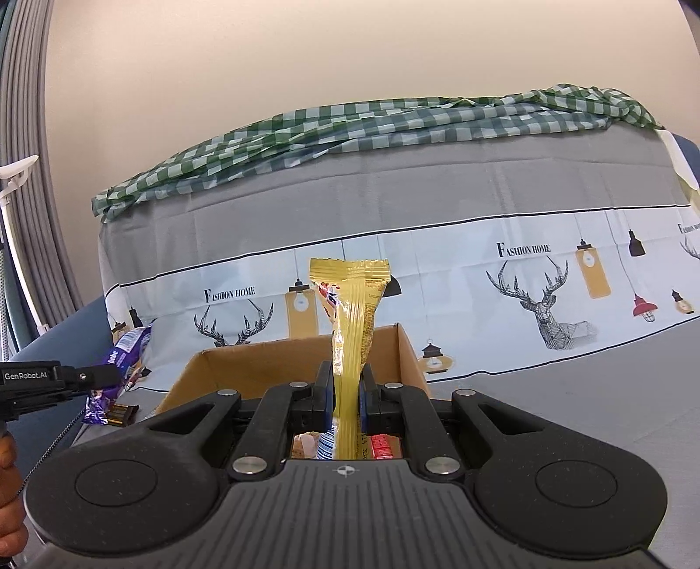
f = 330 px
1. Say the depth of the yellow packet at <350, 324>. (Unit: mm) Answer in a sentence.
Seen from the camera, the yellow packet at <350, 324> lies at a depth of 131 millimetres.
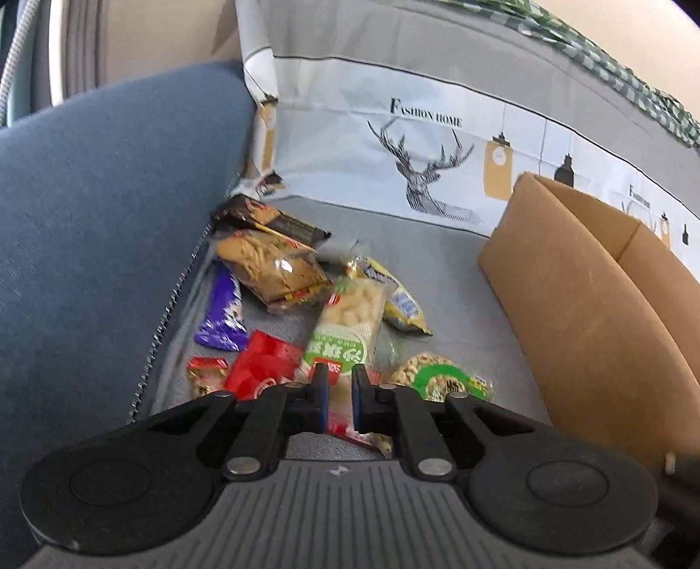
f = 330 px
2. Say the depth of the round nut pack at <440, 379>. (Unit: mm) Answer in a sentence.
Seen from the camera, the round nut pack at <440, 379> lies at a depth of 199 millimetres.
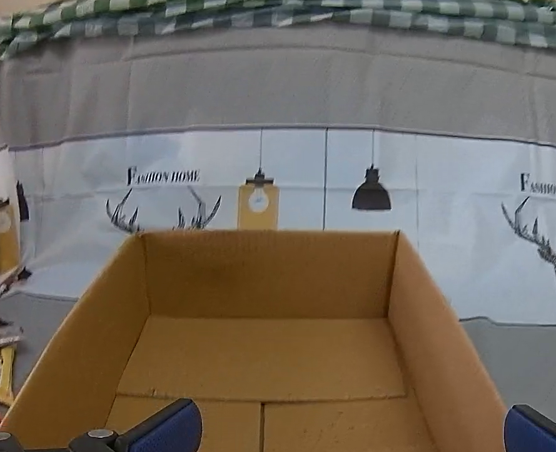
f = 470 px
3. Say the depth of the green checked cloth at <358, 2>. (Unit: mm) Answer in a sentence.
Seen from the camera, the green checked cloth at <358, 2> lies at a depth of 677 millimetres.
